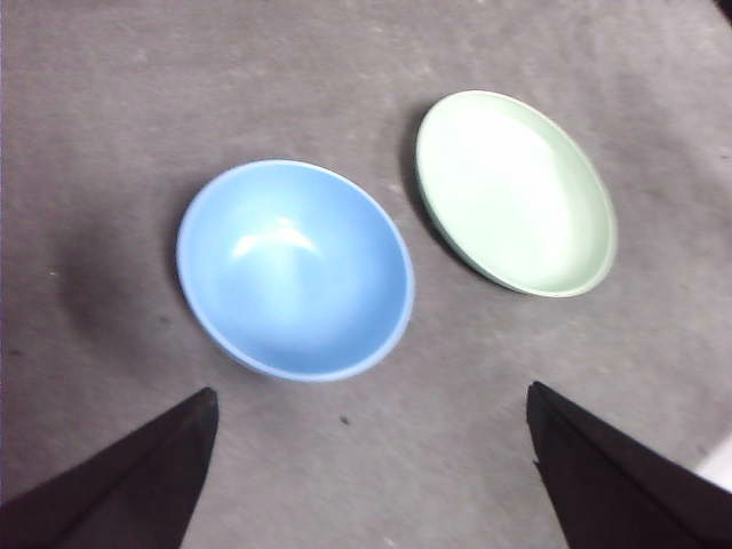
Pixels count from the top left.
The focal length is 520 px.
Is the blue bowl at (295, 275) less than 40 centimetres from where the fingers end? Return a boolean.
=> true
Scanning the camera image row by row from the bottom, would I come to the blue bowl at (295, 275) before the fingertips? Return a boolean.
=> False.
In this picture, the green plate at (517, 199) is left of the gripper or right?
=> Should be right.
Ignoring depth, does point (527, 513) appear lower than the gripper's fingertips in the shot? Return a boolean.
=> True.
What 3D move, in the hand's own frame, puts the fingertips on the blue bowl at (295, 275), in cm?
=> Move 5.4 centimetres to the left, 5.0 centimetres down and 21.9 centimetres forward.
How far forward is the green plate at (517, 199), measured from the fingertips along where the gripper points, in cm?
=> 36.2 centimetres.
